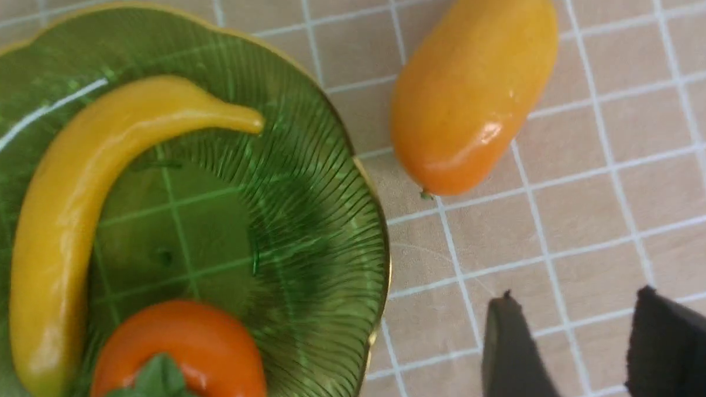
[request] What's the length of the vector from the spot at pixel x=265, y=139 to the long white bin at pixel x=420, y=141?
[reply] No long white bin in this image
[request] What is the depth value of the mango?
[reply] 262 mm
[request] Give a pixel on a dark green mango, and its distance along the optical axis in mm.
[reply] No dark green mango in view
